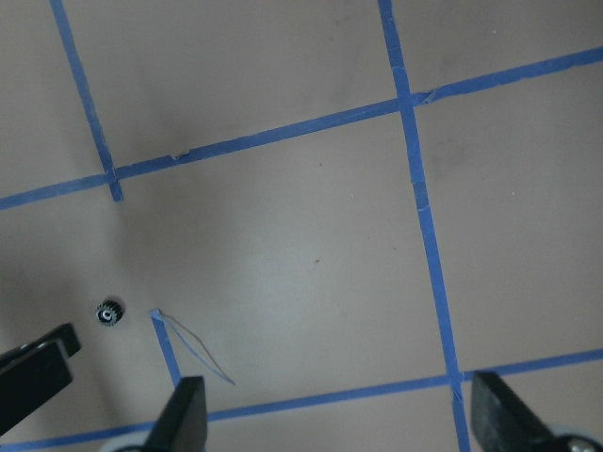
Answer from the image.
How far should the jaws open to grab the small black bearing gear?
2.5 cm
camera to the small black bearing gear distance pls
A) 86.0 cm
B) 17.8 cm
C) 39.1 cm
C
